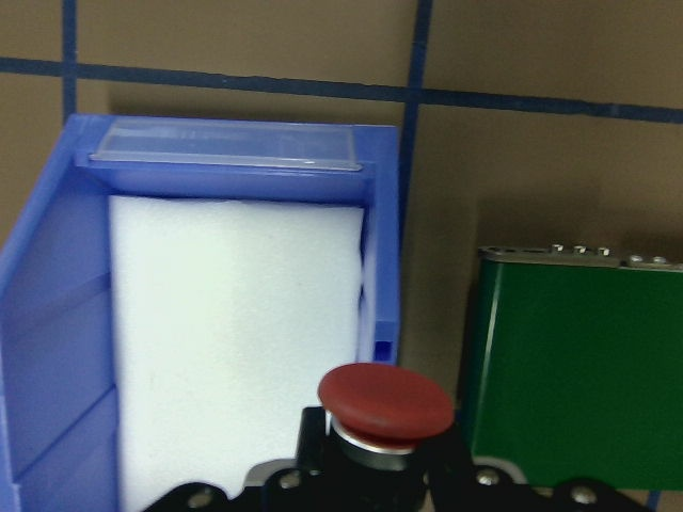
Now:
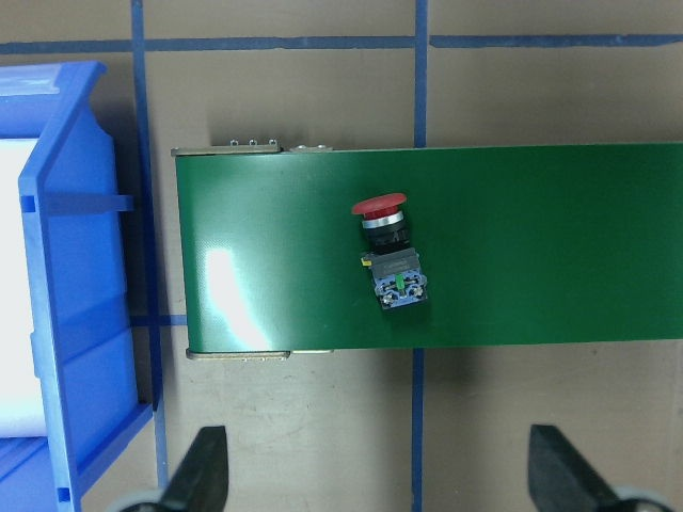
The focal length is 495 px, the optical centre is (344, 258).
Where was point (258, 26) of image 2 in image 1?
[562, 85]
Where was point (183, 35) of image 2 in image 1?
[469, 88]
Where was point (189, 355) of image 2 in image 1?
hidden
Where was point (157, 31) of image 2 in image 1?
[439, 81]
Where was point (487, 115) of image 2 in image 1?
out of view
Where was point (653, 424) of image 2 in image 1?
out of view
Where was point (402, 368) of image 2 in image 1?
hidden
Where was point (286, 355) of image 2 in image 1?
hidden
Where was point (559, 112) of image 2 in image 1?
out of view
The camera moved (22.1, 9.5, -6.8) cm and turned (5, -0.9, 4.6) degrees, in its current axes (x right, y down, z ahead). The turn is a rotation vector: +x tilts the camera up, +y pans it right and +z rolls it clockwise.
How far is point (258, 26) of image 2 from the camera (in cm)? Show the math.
Same point in image 1: (562, 85)
Lens distortion: small
Without the rotation = (562, 85) rotated by (-5, 0.9, -4.6) degrees = (553, 114)
Disparity in x = 553 − 258 = 295 px
Pixels from centre = 553 − 344 = 209 px
Depth = (focal length × move right − pixels from centre × move ahead) / disparity = (495 × 22.1 − 209 × (-6.8)) / 295 = (10939.5 − (-1421.2)) / 295 = 12360.7 / 295 = 41.9 cm
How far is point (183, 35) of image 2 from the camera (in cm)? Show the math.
Same point in image 1: (469, 88)
Lens distortion: small
Without the rotation = (469, 88) rotated by (-5, 0.9, -4.6) degrees = (462, 125)
Disparity in x = 462 − 183 = 279 px
Pixels from centre = 462 − 344 = 118 px
Depth = (focal length × move right − pixels from centre × move ahead) / disparity = (495 × 22.1 − 118 × (-6.8)) / 279 = (10939.5 − (-802.4)) / 279 = 11741.9 / 279 = 42.1 cm
